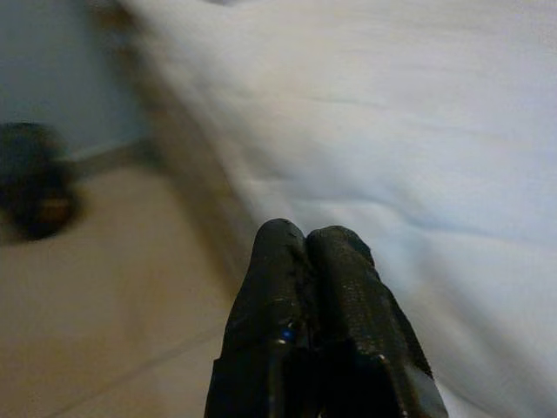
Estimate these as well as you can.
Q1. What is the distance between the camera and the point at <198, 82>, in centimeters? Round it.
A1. approximately 55 centimeters

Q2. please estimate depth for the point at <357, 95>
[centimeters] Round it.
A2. approximately 39 centimeters

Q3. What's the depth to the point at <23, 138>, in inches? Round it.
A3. approximately 39 inches

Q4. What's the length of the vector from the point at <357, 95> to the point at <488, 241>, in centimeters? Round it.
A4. approximately 21 centimeters

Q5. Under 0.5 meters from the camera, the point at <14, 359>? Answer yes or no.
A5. no

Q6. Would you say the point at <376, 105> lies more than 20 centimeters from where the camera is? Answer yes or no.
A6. yes

